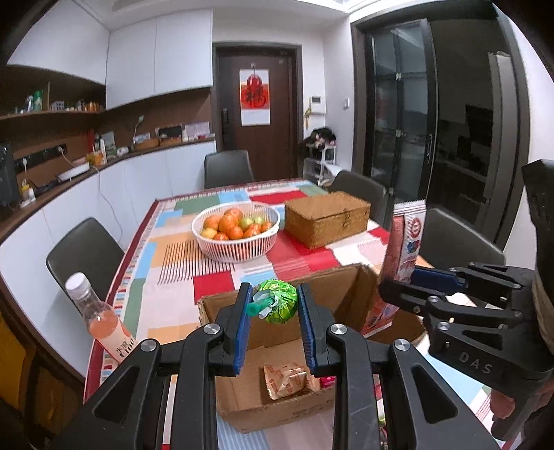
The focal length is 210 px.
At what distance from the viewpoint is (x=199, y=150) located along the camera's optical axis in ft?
5.563

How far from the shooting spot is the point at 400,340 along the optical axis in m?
0.065

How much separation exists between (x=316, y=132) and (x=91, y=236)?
7.253 feet

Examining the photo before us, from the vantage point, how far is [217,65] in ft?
5.426

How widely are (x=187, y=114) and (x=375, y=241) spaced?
2001mm

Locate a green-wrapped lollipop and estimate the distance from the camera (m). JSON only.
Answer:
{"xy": [279, 301], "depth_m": 0.108}

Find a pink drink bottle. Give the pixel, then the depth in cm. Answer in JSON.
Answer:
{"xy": [100, 318], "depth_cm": 21.6}

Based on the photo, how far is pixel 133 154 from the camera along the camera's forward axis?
149.2 centimetres

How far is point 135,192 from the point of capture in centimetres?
164.3

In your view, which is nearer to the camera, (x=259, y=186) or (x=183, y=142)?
(x=259, y=186)

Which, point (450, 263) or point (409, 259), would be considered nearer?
point (409, 259)

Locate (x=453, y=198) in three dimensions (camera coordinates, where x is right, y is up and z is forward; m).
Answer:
(2.525, 0.518, 2.185)

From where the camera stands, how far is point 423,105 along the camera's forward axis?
101.3 cm

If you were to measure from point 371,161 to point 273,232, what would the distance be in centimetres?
167.3

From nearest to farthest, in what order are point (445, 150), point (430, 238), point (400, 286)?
point (400, 286) → point (430, 238) → point (445, 150)

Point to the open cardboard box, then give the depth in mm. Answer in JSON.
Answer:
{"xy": [249, 397], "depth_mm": 240}

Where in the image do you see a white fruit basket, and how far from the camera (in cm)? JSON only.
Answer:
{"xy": [235, 230], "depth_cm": 53.8}

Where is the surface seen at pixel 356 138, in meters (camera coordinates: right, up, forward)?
(0.752, 0.900, 1.725)

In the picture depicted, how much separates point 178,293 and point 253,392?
0.287m

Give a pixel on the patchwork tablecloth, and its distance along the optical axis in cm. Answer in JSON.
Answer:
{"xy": [166, 277], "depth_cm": 48.9}

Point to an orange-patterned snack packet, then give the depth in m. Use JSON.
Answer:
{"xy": [285, 379], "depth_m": 0.238}

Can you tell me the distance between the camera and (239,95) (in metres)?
1.930

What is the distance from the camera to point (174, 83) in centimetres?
130.9
